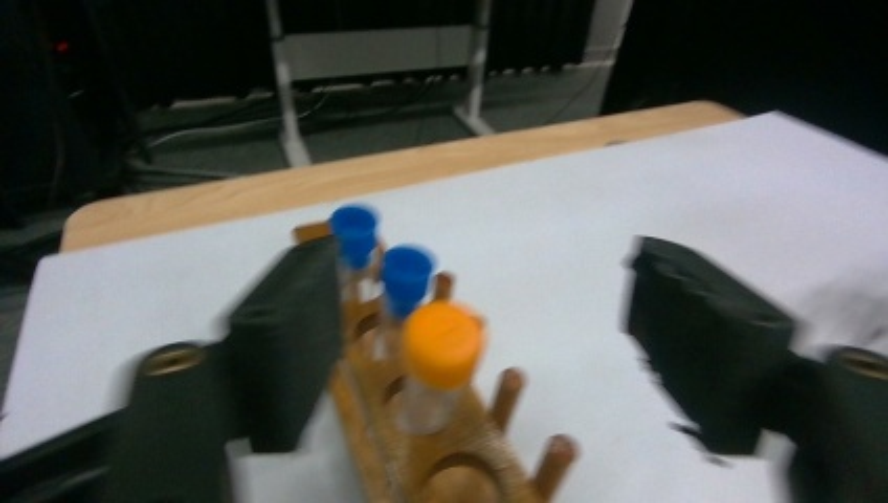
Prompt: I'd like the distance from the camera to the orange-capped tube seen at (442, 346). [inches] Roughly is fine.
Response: 4 in from the camera.

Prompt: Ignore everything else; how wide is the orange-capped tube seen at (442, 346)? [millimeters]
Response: It's about 17 mm across.

